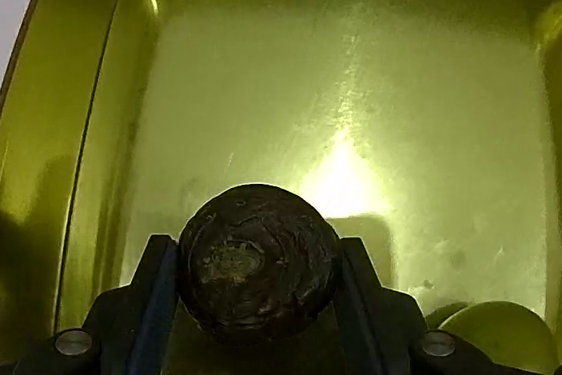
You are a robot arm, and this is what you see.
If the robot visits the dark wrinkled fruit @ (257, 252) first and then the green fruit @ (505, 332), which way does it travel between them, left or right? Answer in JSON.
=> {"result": "right"}
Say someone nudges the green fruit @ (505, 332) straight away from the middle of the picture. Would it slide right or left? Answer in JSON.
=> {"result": "right"}
